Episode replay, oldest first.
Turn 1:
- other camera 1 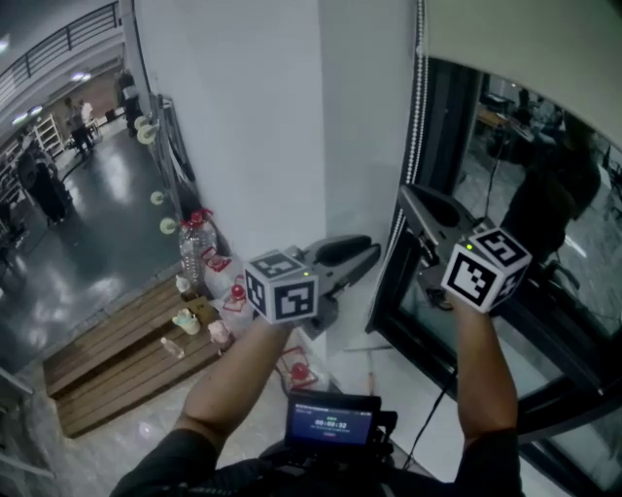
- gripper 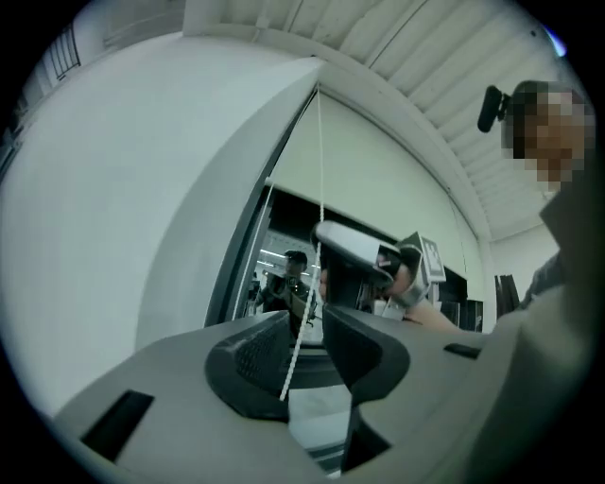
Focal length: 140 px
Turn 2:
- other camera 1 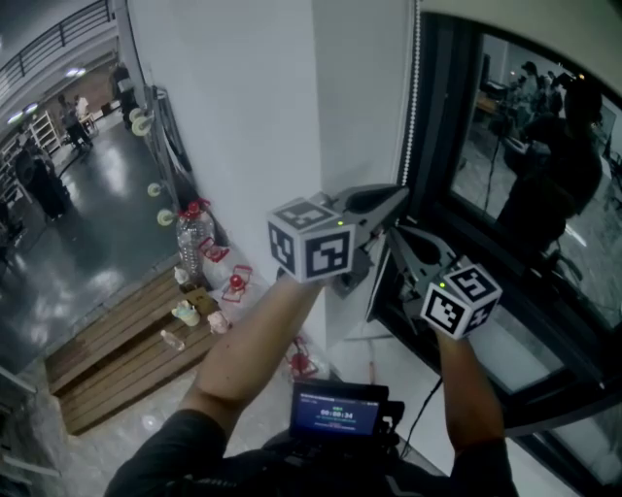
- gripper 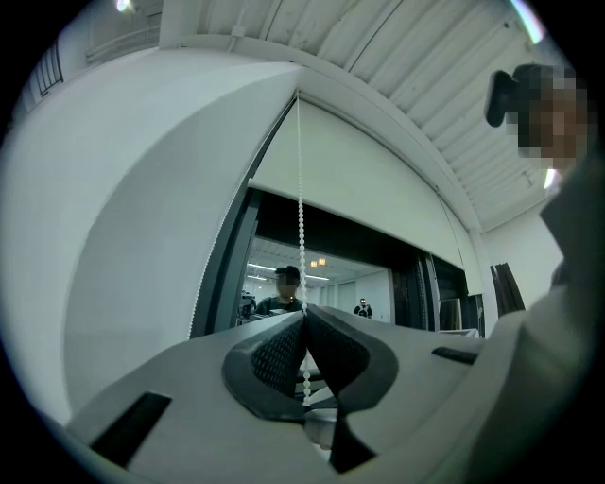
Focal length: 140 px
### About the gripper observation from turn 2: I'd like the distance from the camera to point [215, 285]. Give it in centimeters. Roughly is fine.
24

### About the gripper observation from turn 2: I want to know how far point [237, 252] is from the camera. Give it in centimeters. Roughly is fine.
31

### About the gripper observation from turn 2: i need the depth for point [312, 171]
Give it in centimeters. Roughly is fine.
41

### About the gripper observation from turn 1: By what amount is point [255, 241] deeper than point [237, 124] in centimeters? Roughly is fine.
24

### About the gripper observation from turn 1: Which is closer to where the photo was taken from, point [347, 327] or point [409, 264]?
point [347, 327]

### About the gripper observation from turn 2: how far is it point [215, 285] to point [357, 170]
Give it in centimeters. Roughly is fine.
61

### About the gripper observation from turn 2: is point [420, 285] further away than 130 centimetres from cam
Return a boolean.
false

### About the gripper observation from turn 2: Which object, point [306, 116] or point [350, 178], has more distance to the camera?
point [306, 116]

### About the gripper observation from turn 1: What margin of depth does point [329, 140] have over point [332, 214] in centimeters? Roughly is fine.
10

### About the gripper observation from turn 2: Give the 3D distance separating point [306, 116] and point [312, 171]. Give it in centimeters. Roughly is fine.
45

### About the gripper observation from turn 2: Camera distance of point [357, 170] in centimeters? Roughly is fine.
52

